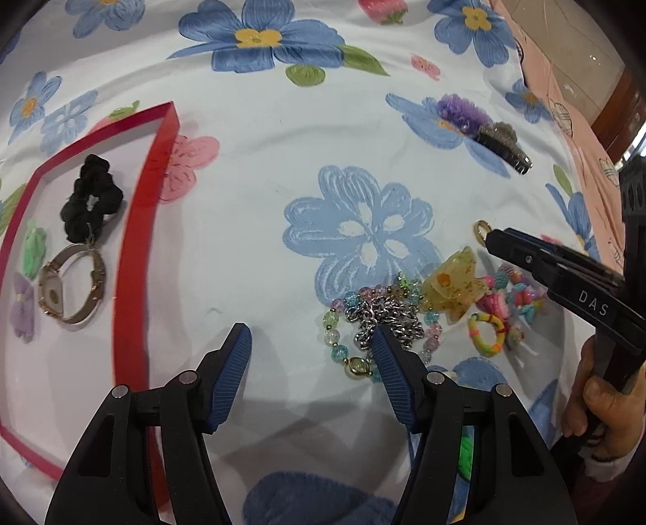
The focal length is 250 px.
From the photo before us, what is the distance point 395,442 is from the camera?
94 mm

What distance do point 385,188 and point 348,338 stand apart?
0.111 meters

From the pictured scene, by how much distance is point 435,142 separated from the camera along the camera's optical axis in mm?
198

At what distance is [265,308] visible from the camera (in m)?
0.126

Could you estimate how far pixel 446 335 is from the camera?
12.6cm

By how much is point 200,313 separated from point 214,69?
0.291 metres

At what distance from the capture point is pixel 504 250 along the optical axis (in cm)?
13.2

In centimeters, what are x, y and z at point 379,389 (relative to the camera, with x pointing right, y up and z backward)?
(3.4, -6.1, -10.9)

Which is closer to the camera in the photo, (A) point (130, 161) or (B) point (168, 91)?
(A) point (130, 161)

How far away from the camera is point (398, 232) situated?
15.8cm

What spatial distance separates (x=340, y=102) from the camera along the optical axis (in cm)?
21.2

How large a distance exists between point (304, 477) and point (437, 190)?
0.212 meters

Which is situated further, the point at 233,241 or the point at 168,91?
the point at 168,91

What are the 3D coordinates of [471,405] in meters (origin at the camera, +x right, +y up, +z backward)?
(0.054, -0.047, -0.061)

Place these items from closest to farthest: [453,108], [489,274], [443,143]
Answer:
1. [489,274]
2. [443,143]
3. [453,108]

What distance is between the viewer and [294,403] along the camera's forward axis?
103mm

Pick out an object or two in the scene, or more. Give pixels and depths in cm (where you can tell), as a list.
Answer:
- pastel bead bracelet (337, 323)
- red-rimmed tray (139, 226): 11.7 cm
- silver chain (388, 313)
- black scrunchie (91, 198)
- gold watch (73, 289)

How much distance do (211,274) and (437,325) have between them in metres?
0.133
